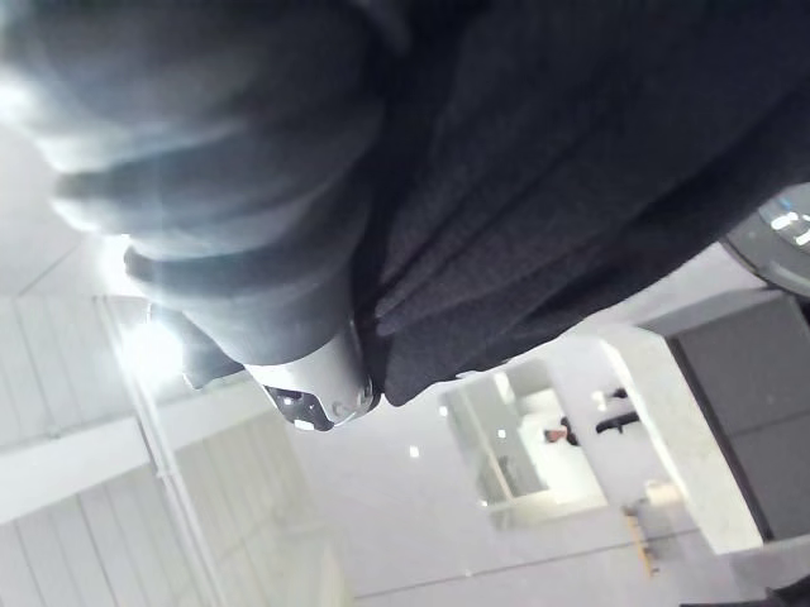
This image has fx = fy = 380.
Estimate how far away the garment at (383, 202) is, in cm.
7.7
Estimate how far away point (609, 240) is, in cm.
9.0
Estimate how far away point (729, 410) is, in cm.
123.6
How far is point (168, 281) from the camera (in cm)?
6.3
